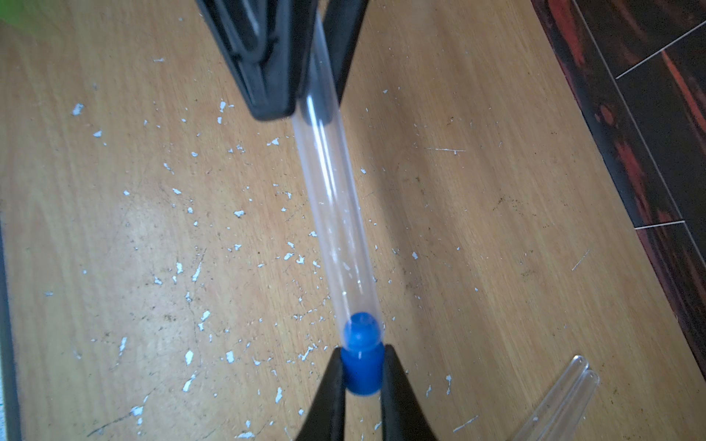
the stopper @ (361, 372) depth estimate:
3 in
